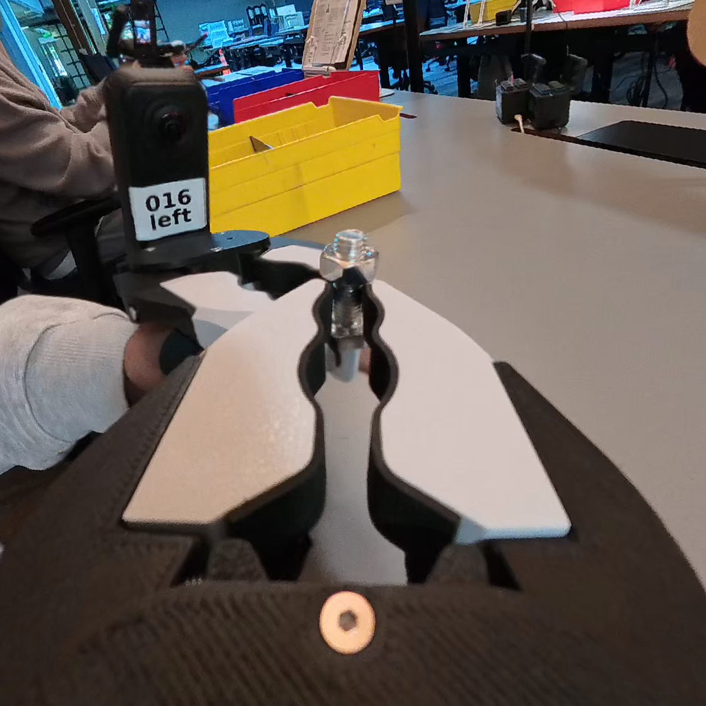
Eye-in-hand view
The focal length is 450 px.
The distance from the camera to point x=270, y=211 comes out to 51.1 cm.
From the camera's viewpoint, the closer of point x=324, y=305 and point x=427, y=218 is point x=324, y=305.
The distance from the camera to point x=620, y=175 is 49.4 cm.
Relative to the camera, point x=125, y=147 sits at a depth of 20.0 cm.
Comparing point x=682, y=15 with point x=525, y=42, the object at greater depth is point x=525, y=42.
